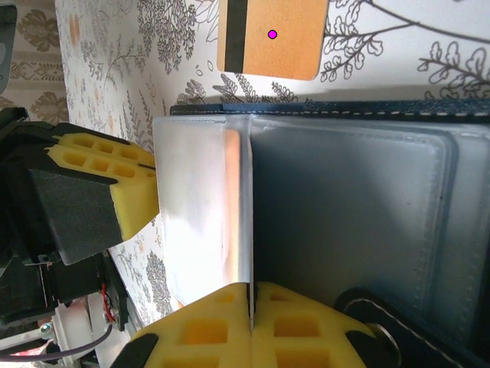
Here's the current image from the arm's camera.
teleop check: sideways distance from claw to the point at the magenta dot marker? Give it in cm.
0.7 centimeters right.

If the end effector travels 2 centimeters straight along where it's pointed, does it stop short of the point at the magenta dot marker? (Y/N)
Y.

